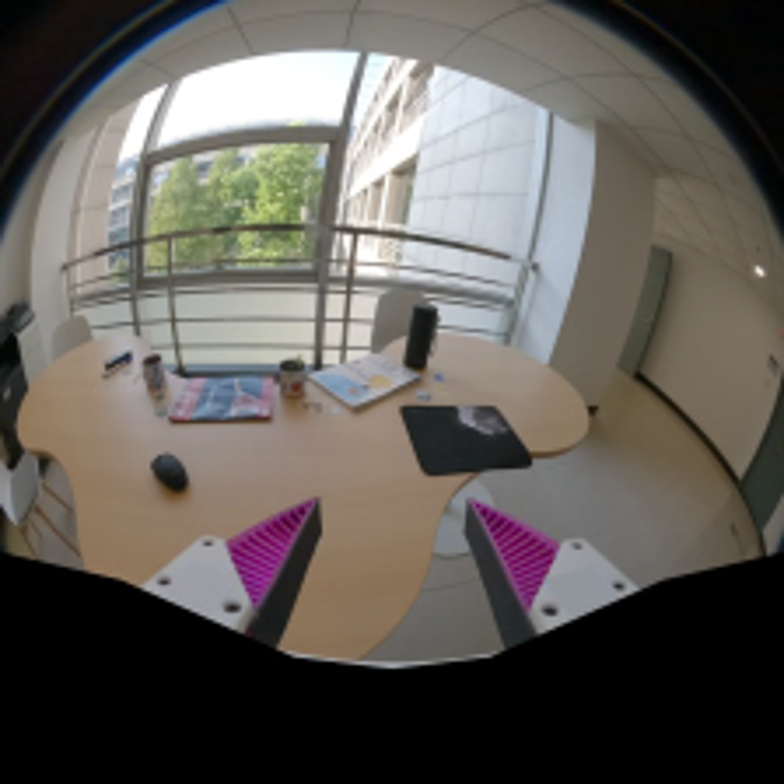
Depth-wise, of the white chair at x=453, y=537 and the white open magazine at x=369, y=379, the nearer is the white open magazine.
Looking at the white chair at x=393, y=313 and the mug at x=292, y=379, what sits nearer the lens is the mug.
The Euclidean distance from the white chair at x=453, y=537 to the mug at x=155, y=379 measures 1352 millimeters.
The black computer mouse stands 36 millimeters high.
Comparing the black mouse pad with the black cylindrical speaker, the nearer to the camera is the black mouse pad.
